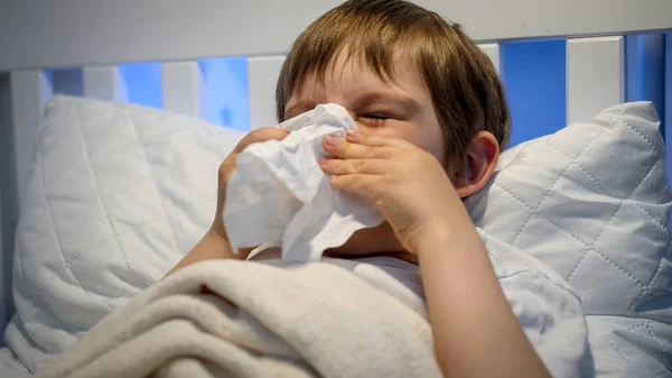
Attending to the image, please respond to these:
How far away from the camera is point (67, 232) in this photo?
43.2 inches

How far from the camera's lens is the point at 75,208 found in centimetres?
112

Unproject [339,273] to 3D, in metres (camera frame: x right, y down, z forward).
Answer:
(0.00, 0.08, 0.68)

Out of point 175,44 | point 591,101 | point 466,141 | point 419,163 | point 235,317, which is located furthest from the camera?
point 175,44

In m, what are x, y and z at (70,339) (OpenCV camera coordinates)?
(-0.40, 0.22, 1.01)

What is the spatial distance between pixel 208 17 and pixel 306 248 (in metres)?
0.72

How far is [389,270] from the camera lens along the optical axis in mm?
760

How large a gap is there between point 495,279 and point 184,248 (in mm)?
547

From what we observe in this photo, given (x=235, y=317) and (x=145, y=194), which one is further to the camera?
(x=145, y=194)

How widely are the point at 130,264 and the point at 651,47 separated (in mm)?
910

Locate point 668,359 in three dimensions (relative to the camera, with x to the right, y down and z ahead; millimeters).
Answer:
(436, 224, 897)

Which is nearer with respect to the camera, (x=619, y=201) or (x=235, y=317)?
(x=235, y=317)

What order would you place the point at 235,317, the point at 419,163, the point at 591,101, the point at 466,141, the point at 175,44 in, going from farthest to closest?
the point at 175,44
the point at 591,101
the point at 466,141
the point at 419,163
the point at 235,317

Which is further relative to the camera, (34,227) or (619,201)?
(34,227)

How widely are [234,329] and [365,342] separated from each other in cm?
12

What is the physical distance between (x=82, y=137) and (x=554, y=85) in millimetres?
1079

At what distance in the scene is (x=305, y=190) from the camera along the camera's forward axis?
0.69 meters

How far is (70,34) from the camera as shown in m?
1.38

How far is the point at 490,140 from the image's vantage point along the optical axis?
93cm

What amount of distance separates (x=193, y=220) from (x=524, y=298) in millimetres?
546

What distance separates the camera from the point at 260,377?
22.6 inches

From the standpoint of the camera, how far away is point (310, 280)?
25.6 inches

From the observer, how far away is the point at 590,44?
1.09m
